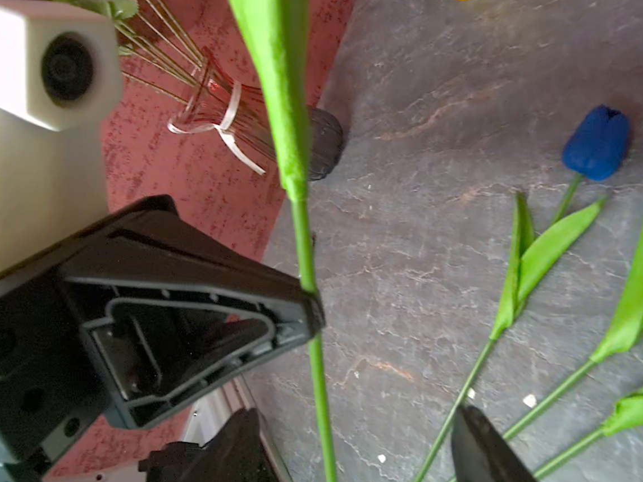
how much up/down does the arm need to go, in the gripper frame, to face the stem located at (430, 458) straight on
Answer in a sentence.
In the wrist camera image, the vertical offset of the stem located at (430, 458) from the gripper's pointing line is 218 mm down.
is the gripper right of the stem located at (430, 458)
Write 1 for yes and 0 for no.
0
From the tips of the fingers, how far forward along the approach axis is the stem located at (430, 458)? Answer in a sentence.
For the fingertips to be even with the stem located at (430, 458), the arm must advance 134 mm.
